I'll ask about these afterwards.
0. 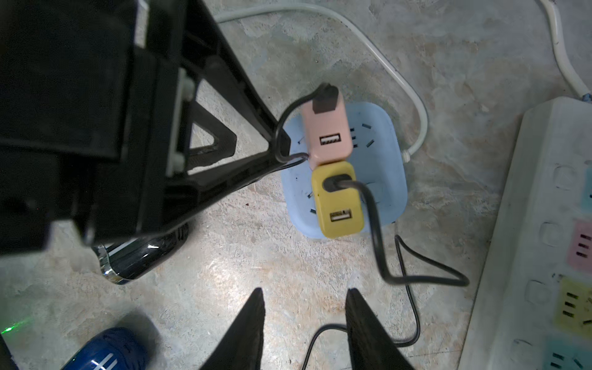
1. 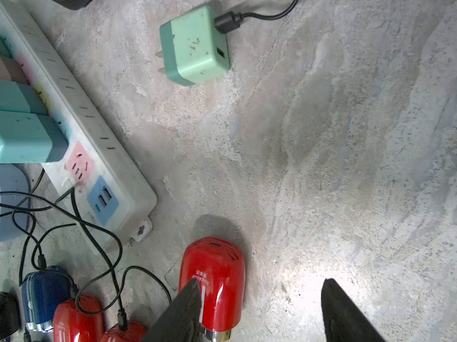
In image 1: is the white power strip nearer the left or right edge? left
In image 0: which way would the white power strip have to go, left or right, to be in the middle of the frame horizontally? left
